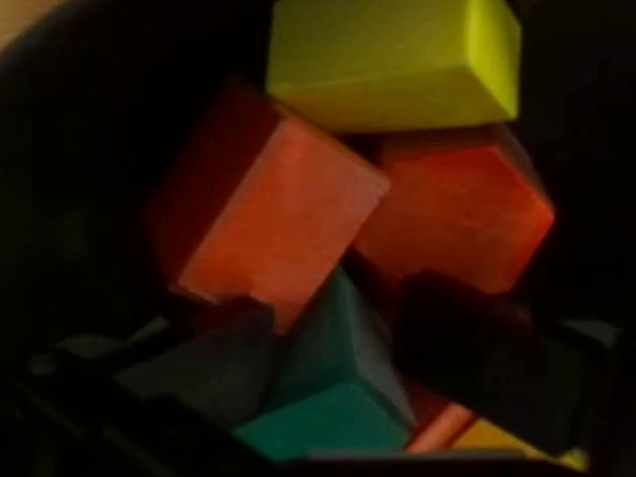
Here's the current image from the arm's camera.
Camera distance of the surface at (473, 55)?
a) 0.12 metres
b) 0.24 metres
c) 0.47 metres
Answer: a)
What's the distance to the surface at (393, 441) from the camera position?
a) 0.15 metres
b) 0.42 metres
c) 0.25 metres
Answer: a)
Say the depth of the surface at (393, 344).
a) 0.04 metres
b) 0.33 metres
c) 0.16 metres
d) 0.08 metres
Answer: c)
What depth does the camera see the surface at (487, 147) at?
a) 0.08 metres
b) 0.14 metres
Answer: b)
How far into the scene is the surface at (540, 9), counting from the camera?
a) 0.07 metres
b) 0.13 metres
Answer: b)
Camera distance of the surface at (449, 30)?
a) 0.05 metres
b) 0.03 metres
c) 0.12 metres
d) 0.08 metres
Answer: c)
Compute the depth of the surface at (315, 8) in camera coordinates.
a) 0.06 metres
b) 0.13 metres
Answer: b)
